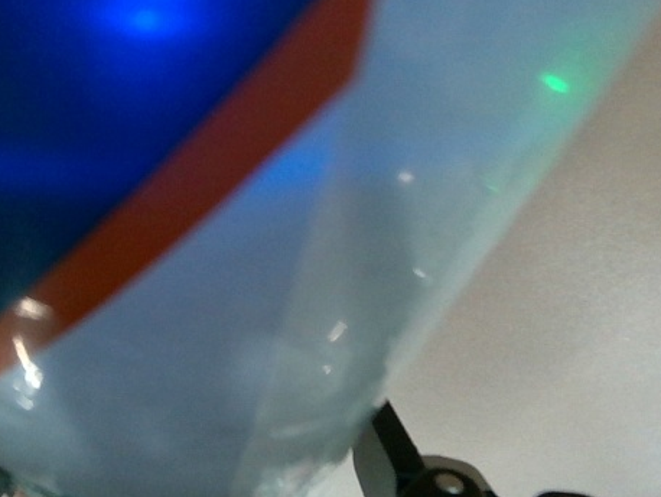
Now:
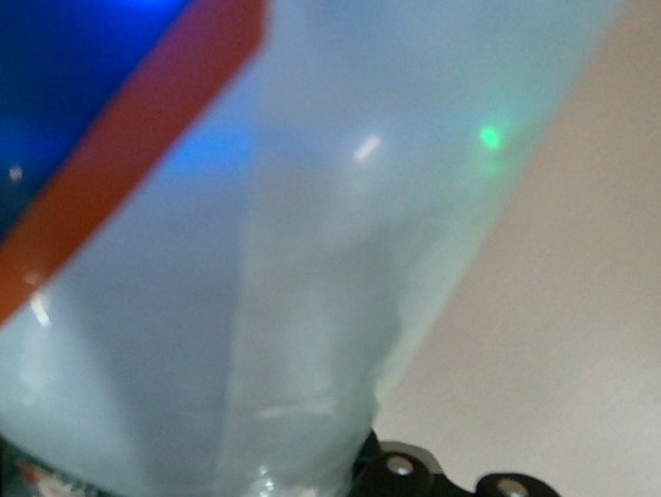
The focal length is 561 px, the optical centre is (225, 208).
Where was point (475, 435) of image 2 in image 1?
[513, 370]
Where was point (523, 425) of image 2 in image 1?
[579, 354]
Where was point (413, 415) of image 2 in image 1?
[433, 353]
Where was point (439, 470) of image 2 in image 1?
on the gripper
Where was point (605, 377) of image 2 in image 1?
out of view
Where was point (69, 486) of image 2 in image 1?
moved
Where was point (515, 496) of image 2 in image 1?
on the gripper
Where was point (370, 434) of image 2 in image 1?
on the gripper
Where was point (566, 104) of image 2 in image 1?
out of view
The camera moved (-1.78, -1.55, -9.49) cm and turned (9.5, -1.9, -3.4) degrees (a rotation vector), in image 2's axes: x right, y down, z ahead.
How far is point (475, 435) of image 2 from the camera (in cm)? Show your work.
Same point in image 1: (513, 370)
Lens distortion: small
Without the rotation = (513, 370) rotated by (-9.5, 1.9, 3.4) degrees = (544, 500)
Shift in x = 544 - 475 = 69 px
Pixels from centre = 544 - 225 = 319 px
Depth = (focal length × move right - pixels from centre × move ahead) / shift = (561 × (-1.78) - 319 × (-9.49)) / 69 = (-998.58 - (-3027.31)) / 69 = 2028.73 / 69 = 29.4 cm
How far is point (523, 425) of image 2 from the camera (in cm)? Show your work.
Same point in image 1: (579, 354)
Lens distortion: small
Without the rotation = (579, 354) rotated by (-9.5, 1.9, 3.4) degrees = (617, 487)
Shift in x = 617 - 523 = 94 px
Pixels from centre = 617 - 225 = 392 px
Depth = (focal length × move right - pixels from centre × move ahead) / shift = (561 × (-1.78) - 392 × (-9.49)) / 94 = (-998.58 - (-3720.08)) / 94 = 2721.5 / 94 = 29.0 cm
